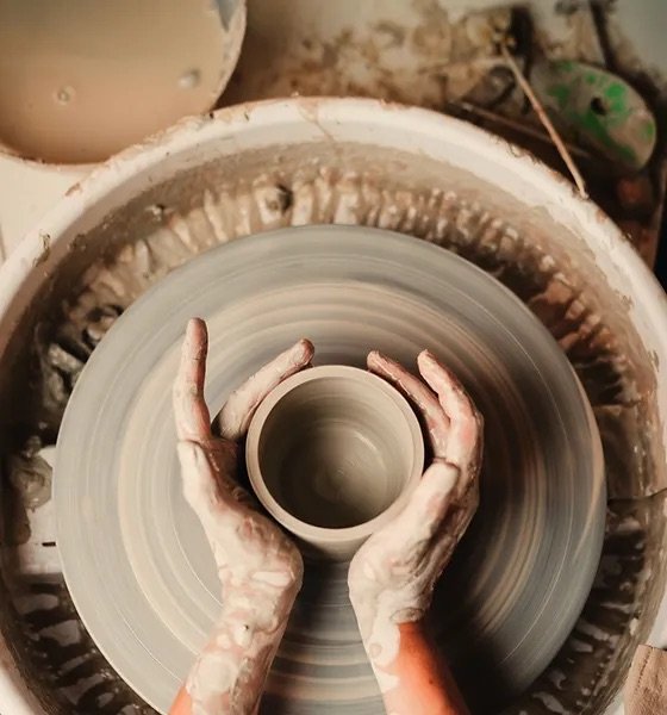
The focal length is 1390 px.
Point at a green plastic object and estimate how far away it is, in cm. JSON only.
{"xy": [597, 110], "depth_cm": 100.8}
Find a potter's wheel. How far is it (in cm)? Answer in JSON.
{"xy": [346, 322], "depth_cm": 82.0}
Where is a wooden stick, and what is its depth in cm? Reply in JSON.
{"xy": [544, 119], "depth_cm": 94.4}
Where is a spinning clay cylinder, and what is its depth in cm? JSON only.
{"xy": [334, 457], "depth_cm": 78.7}
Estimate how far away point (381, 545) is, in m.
0.699
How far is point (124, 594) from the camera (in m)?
0.792
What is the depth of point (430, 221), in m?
0.902
